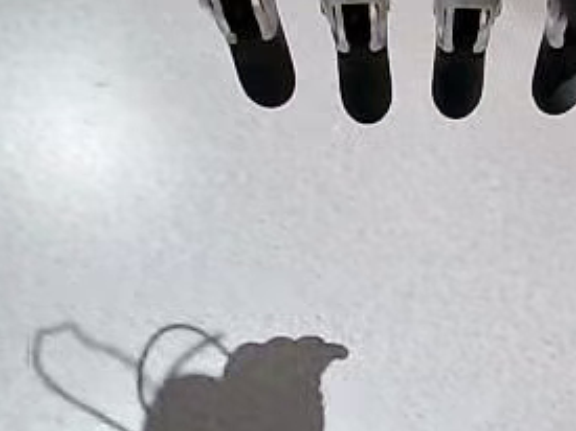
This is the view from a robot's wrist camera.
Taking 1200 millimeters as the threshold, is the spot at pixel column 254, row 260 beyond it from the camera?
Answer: no
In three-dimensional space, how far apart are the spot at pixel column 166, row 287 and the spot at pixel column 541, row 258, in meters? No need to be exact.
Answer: roughly 0.34 meters
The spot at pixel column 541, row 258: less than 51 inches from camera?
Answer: yes
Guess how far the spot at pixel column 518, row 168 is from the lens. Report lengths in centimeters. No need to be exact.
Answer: Its depth is about 64 centimeters.
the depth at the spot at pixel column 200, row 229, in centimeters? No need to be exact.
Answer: It's roughly 56 centimeters from the lens.
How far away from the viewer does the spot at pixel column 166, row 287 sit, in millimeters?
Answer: It's roughly 538 millimeters from the lens.
